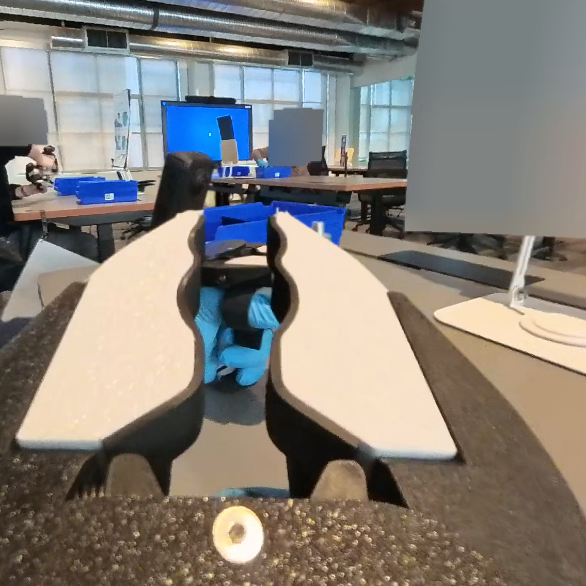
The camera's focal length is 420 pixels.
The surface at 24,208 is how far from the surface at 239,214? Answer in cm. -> 144.3
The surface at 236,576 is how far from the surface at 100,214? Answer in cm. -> 194.4
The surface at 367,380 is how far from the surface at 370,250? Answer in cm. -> 84.0
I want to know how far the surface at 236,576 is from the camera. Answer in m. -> 0.050
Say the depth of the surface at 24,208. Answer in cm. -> 173.1
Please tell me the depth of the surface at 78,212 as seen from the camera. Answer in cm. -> 169.5
